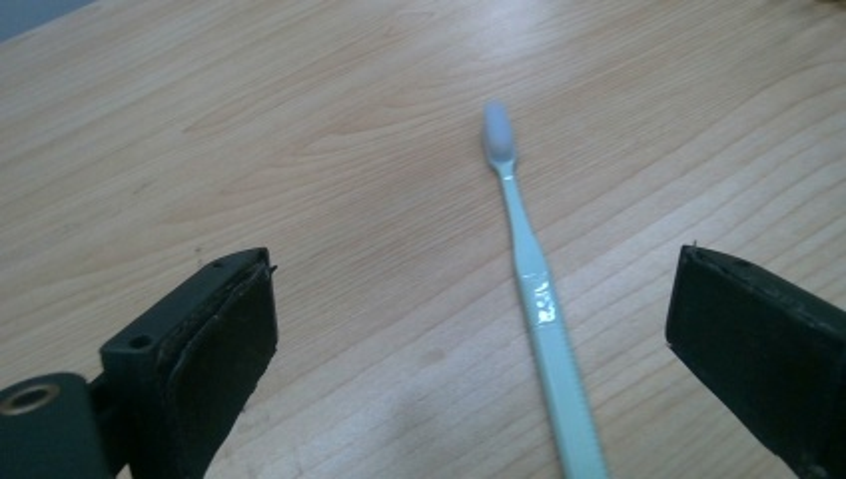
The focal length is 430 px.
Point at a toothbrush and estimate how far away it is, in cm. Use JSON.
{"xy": [579, 454], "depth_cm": 13.4}
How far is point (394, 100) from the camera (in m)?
0.23
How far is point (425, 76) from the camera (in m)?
0.23
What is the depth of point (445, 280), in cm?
17.3
